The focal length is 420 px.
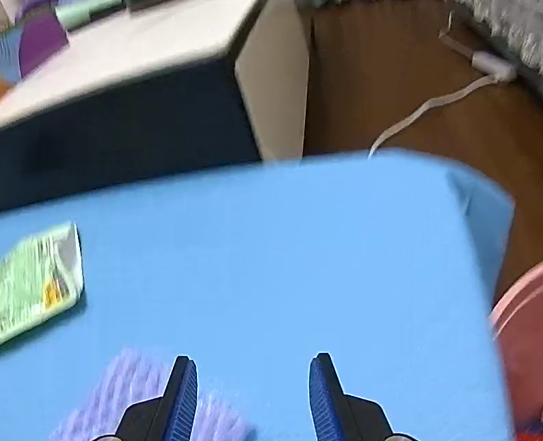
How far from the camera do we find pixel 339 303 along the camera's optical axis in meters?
0.215

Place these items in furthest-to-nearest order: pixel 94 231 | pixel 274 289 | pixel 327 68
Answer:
pixel 327 68 → pixel 94 231 → pixel 274 289

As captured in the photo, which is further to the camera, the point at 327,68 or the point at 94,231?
the point at 327,68

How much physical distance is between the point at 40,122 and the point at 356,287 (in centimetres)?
28.6

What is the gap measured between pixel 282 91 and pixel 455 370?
38.4cm

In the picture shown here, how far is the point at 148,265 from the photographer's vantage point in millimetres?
272

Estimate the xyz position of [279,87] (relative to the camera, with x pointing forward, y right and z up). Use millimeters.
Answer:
(458, 10, 150)

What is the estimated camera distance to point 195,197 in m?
0.315

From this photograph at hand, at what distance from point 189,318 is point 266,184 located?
0.120 m

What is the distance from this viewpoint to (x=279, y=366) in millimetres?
195

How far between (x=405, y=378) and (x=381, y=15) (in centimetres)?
176.4

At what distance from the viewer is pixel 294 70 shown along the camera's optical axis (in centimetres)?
59.9

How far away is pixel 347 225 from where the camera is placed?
25.7cm

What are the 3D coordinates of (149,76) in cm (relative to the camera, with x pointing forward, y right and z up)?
(28.4, -8.7, 10.7)

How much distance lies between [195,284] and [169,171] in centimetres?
12.8

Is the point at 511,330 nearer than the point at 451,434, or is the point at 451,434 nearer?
the point at 451,434

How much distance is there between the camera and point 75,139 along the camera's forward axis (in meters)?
0.324

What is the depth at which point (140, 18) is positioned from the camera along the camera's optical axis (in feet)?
1.620

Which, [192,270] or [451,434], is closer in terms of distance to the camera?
[451,434]

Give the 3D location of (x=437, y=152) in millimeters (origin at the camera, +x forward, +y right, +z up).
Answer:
(800, 335, 143)

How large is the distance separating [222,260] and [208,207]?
0.188ft

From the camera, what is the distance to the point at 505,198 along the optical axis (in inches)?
14.84

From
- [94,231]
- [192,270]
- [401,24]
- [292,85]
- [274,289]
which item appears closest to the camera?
[274,289]
